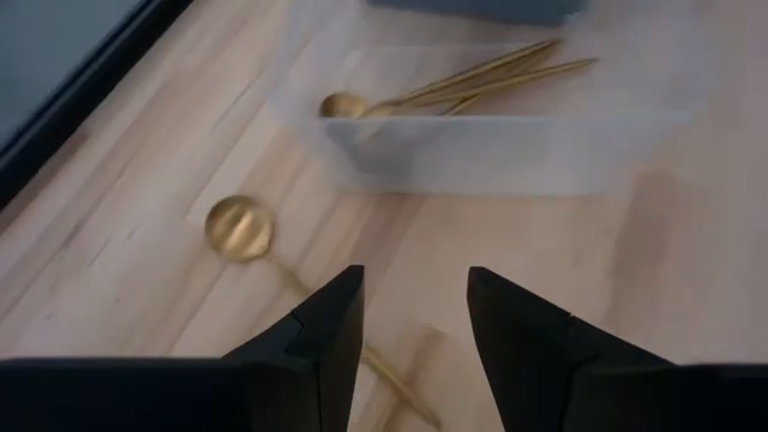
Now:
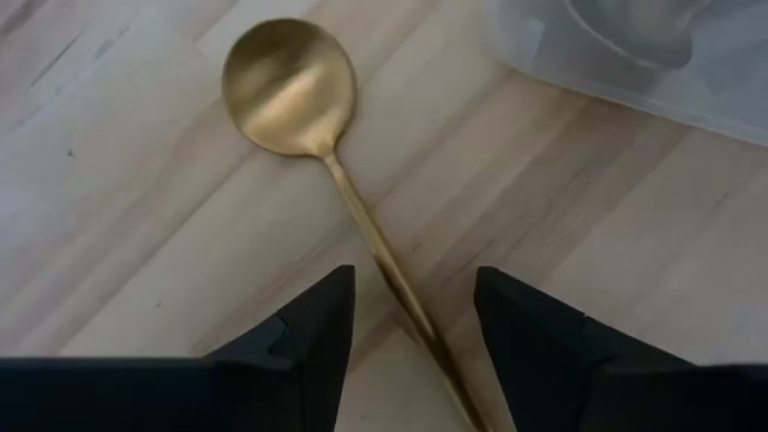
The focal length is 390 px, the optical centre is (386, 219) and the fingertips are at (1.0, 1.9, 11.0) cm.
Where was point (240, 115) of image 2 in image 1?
[219, 246]
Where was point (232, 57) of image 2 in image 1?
[207, 220]
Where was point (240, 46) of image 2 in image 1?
[212, 213]
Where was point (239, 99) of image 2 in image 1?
[216, 238]
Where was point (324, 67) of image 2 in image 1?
[252, 212]
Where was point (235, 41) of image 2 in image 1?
[208, 213]
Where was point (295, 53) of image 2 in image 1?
[239, 211]
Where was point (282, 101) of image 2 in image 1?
[237, 234]
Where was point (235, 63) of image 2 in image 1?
[210, 223]
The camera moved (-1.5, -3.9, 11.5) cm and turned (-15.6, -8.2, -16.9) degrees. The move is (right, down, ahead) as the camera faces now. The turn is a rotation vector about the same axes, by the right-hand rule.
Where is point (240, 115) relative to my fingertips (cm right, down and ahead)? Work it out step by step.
Match in image 1: (219, 246)
Lens distortion: too large to triangulate
Depth by eye: about 11.3 cm
Right of the camera = (x - centre x) * depth / focal length = (240 - 386) * 11.3 / 390 = -4.2 cm
Down from the camera = (y - centre y) * depth / focal length = (115 - 219) * 11.3 / 390 = -3.0 cm
From the fingertips = (right, down, depth) - fingertips = (-4.2, -3.0, 11.3) - (1.0, 1.9, 11.0) = (-5.2, -4.9, 0.3) cm
Between the fingers? no
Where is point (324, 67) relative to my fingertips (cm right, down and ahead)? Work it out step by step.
Match in image 1: (252, 212)
Lens distortion: small
With the camera's turn undone = (252, 212) rotated by (15.6, 8.2, 16.9) degrees = (330, 74)
Shift in y = 74 - 67 = 7 px, too small to triangulate
Depth by eye: about 11.3 cm
Right of the camera = (x - centre x) * depth / focal length = (324 - 386) * 11.3 / 390 = -1.8 cm
Down from the camera = (y - centre y) * depth / focal length = (67 - 219) * 11.3 / 390 = -4.4 cm
From the fingertips = (right, down, depth) - fingertips = (-1.8, -4.4, 11.3) - (1.0, 1.9, 11.0) = (-2.8, -6.3, 0.3) cm
Between the fingers? no
